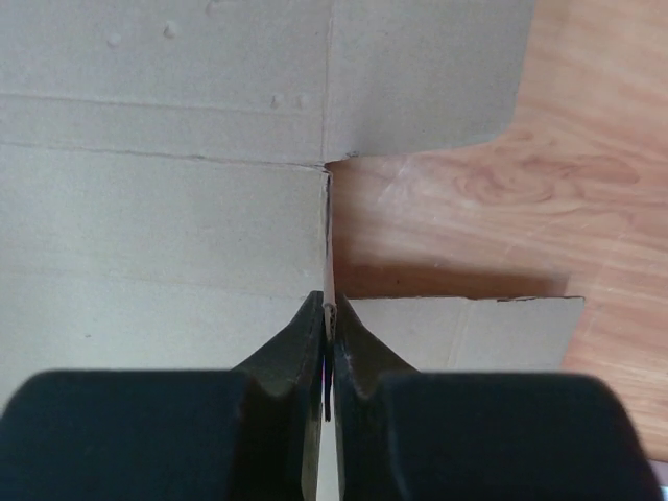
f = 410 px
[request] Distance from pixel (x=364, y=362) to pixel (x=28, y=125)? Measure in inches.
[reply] approx 6.6 in
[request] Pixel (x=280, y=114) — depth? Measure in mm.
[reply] Maybe 157 mm.
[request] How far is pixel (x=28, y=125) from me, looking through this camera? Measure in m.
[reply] It's about 0.161 m away.
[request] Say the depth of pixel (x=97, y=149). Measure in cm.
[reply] Close to 16.4 cm.
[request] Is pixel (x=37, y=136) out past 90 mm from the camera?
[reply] yep
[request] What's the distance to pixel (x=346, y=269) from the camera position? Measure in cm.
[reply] Close to 19.8 cm.
